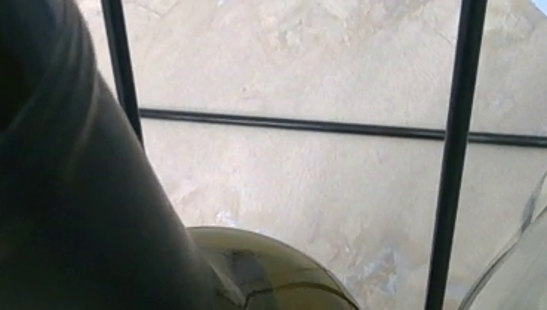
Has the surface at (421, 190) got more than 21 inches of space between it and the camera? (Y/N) N
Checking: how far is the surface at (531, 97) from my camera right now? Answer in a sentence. It's 11.8 inches away.
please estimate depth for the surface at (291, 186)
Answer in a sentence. The depth is 12.4 inches.
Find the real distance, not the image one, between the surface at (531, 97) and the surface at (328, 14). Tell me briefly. roughly 4.1 inches
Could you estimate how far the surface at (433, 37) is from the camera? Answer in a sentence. Its depth is about 12.4 inches.
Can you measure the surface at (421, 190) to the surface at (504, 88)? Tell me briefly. 2.3 inches or so.
